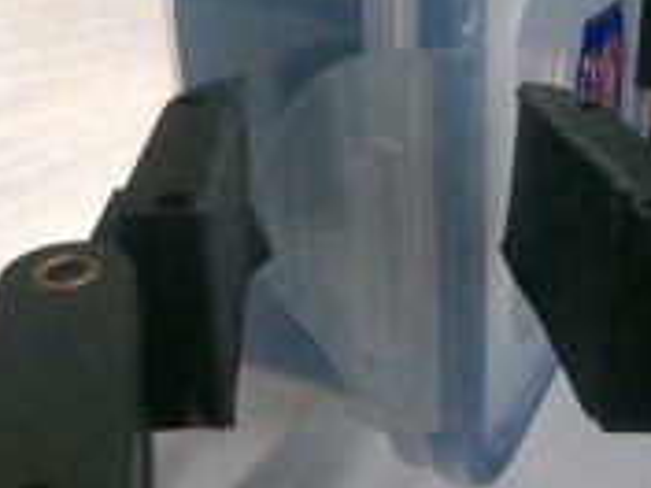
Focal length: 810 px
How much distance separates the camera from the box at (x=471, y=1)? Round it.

11 centimeters.

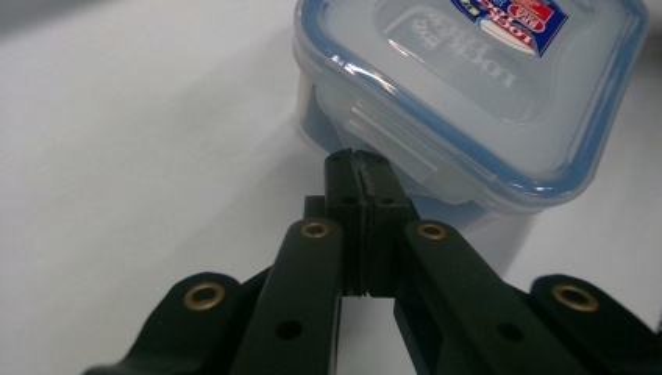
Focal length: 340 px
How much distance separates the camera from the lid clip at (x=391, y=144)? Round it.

9 centimeters.

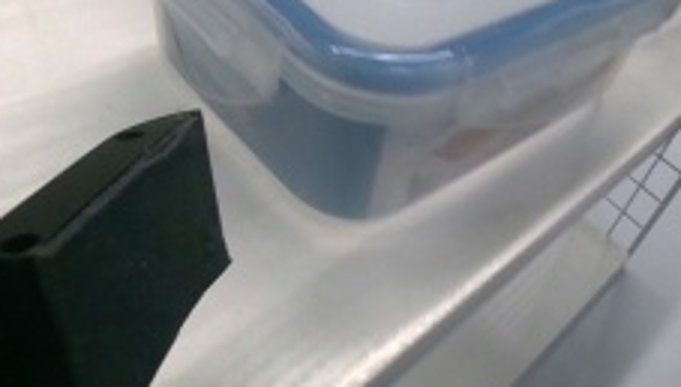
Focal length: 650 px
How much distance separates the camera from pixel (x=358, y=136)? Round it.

13 centimeters.

